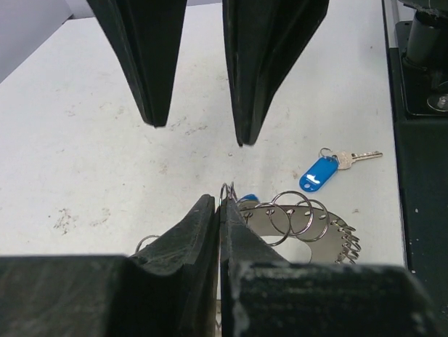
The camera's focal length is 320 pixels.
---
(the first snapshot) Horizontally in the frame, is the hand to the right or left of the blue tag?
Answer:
Left.
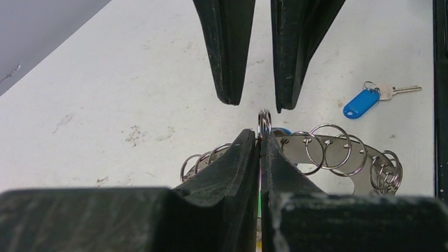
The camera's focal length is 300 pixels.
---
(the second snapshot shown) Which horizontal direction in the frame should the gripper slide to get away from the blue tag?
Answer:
Left.
